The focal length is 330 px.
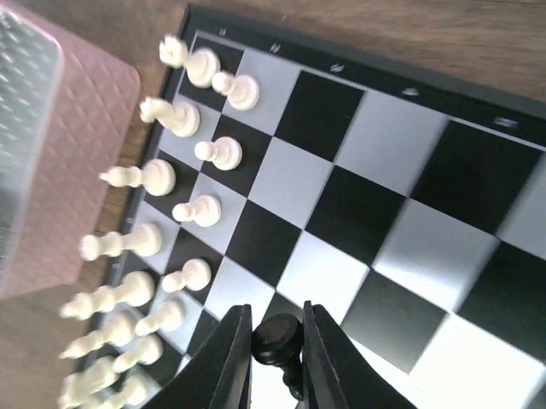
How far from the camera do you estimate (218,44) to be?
0.539 feet

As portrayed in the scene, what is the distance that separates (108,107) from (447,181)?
188mm

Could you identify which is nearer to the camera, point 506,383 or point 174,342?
point 506,383

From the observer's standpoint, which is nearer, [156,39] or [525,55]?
[525,55]

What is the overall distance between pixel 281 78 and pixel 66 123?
125mm

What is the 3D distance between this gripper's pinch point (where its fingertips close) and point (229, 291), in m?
0.075

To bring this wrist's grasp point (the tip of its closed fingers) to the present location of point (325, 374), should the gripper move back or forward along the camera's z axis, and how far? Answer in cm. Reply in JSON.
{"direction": "back", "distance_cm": 3.4}

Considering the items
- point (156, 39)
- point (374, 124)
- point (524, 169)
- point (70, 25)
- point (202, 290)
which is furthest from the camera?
point (70, 25)

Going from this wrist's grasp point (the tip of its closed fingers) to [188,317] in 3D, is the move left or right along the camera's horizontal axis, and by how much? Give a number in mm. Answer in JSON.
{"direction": "left", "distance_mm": 47}

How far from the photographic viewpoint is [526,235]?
0.110 m

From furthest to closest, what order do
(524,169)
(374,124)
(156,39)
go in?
1. (156,39)
2. (374,124)
3. (524,169)

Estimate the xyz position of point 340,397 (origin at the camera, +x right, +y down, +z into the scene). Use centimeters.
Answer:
(1.1, 3.1, 5.2)

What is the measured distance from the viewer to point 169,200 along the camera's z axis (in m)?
0.182

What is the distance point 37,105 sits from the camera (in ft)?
0.899

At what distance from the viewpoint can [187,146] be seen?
0.574 ft

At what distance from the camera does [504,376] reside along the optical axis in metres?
0.115

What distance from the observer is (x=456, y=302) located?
0.121m

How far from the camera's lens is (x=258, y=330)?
0.092 meters

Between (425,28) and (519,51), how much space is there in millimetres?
36

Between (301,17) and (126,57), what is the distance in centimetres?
12.4

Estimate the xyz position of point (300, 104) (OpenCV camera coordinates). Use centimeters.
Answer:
(1.3, -4.4, 14.6)

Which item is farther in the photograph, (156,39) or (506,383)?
(156,39)

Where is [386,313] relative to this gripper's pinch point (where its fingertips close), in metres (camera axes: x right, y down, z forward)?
(0.044, 0.009, 0.037)

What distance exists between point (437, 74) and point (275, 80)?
6.6 cm

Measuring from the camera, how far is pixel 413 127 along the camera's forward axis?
12.5 centimetres

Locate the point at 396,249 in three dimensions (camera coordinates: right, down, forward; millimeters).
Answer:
(49, 18, 130)

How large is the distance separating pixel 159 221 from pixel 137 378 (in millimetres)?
95
